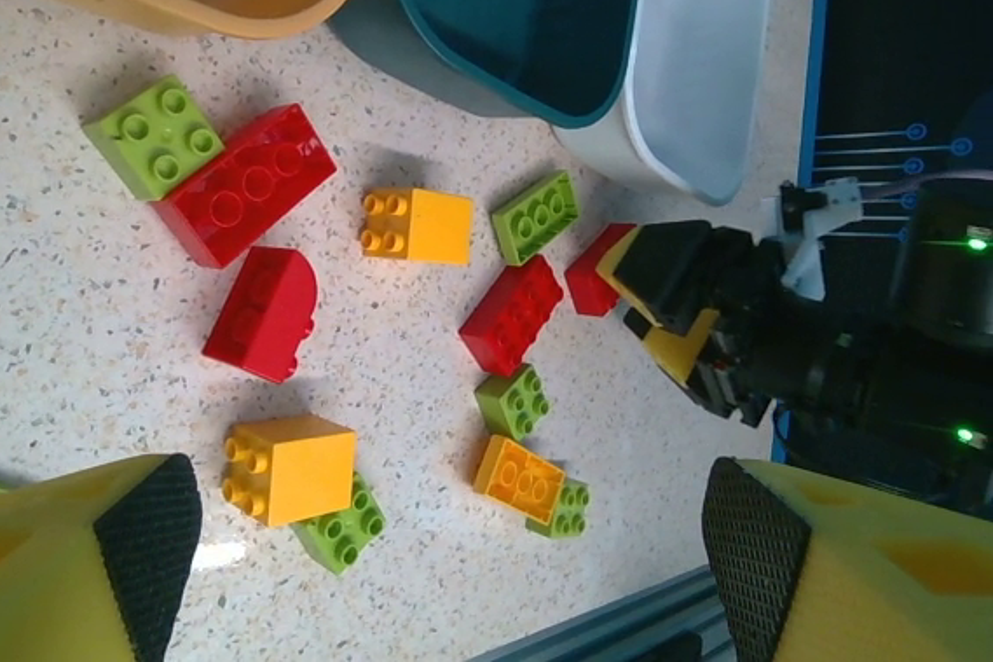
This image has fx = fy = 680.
If the two objects switched spots, which would shift right in the camera's view, the green brick at pixel (156, 138) or the yellow brick at pixel (412, 224)?
Answer: The green brick.
Wiping the photo from its right edge toward its left edge, which gets reached sooner, the green brick at pixel (156, 138) or the yellow brick at pixel (412, 224)?
Answer: The yellow brick.
